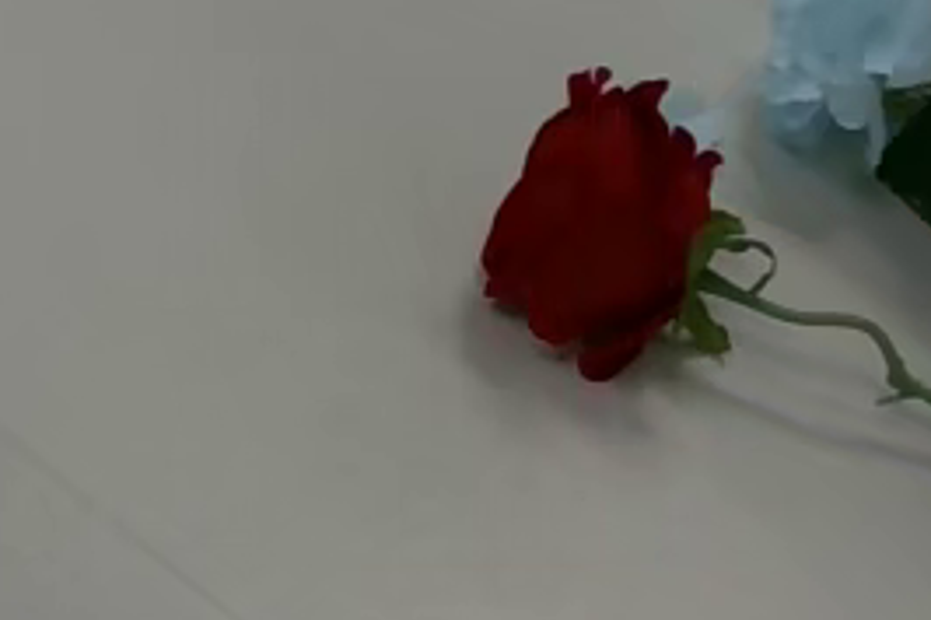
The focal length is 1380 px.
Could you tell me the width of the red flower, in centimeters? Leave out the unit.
5.7
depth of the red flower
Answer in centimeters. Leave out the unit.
40.7
